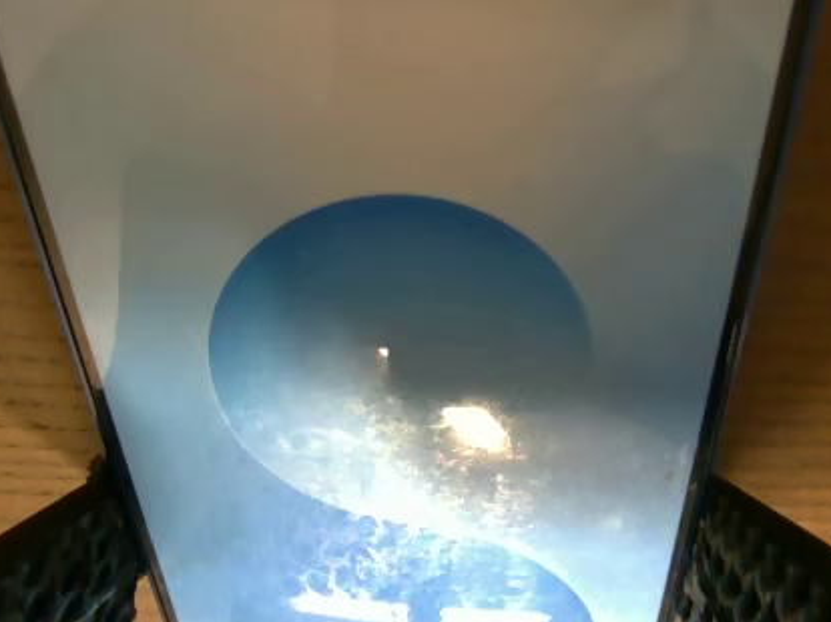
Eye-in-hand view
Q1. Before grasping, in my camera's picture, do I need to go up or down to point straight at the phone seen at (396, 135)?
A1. up

